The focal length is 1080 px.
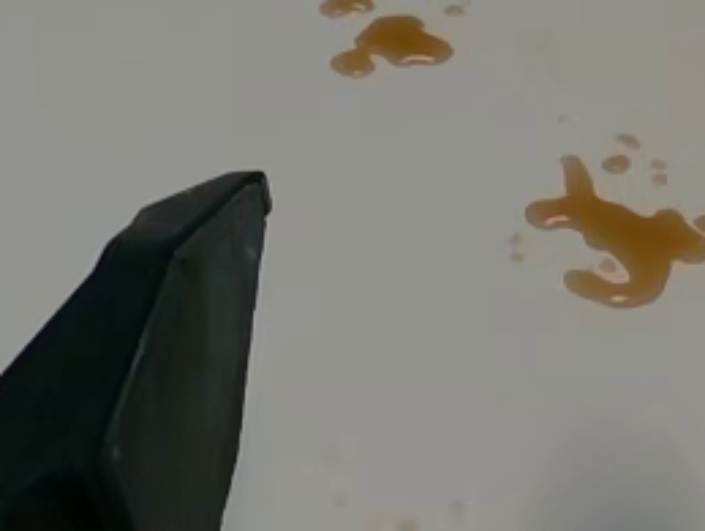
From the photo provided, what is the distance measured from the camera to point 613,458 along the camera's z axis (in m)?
0.193

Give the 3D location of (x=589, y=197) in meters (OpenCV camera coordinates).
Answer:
(0.054, -0.016, 0.242)

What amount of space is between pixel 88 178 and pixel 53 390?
15.8cm

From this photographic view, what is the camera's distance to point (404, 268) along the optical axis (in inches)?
8.83

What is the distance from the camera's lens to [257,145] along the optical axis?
250mm

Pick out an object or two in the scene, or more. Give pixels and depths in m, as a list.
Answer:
- splatters (619, 238): 0.233 m

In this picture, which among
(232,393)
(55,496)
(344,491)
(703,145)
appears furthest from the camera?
(703,145)

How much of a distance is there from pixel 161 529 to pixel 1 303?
0.134m

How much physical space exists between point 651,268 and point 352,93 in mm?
86

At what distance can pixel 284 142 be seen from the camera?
0.251 m

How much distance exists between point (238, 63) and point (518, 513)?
0.138 metres

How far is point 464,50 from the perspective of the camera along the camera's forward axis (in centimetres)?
28.1

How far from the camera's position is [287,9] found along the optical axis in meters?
0.290

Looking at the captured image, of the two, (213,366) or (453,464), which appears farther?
(453,464)

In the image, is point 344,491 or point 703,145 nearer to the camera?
point 344,491

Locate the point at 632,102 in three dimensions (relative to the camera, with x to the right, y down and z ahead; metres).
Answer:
(0.072, -0.042, 0.269)

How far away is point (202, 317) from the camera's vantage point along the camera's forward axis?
104mm

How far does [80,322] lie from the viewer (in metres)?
0.093
